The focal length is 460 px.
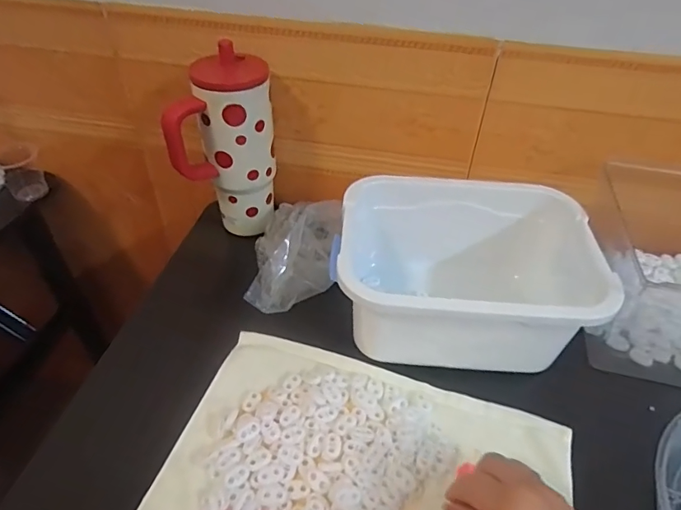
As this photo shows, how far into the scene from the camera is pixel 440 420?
43.5 centimetres

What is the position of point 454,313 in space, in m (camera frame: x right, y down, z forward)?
(0.100, 0.052, 0.407)

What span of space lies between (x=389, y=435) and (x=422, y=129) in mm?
360

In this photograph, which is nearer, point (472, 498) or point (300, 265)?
point (472, 498)

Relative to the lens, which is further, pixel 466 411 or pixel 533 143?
pixel 533 143

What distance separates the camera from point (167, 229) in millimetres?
767

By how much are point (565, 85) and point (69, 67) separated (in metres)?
0.620

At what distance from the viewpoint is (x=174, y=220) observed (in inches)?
29.82

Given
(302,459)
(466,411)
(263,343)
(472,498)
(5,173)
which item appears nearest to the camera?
(472,498)

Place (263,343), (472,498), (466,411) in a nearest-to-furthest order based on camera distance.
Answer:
1. (472,498)
2. (466,411)
3. (263,343)

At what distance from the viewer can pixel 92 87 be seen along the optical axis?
2.159 feet

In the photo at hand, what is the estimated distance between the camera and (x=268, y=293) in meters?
0.458

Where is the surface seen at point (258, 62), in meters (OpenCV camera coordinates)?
(-0.092, -0.216, 0.517)

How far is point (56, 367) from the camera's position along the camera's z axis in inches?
32.64

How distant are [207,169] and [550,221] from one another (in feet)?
1.290

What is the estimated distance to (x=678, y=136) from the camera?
51.3 cm

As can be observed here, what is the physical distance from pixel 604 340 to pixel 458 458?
225 mm

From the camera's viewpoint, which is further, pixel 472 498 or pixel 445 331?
pixel 445 331

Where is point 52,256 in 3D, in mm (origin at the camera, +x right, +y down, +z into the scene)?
(-489, 2, 783)

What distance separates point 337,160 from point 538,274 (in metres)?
0.295

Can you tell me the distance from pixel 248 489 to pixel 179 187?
0.492m

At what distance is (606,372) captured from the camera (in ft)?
1.594

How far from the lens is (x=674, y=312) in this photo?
1.707 feet
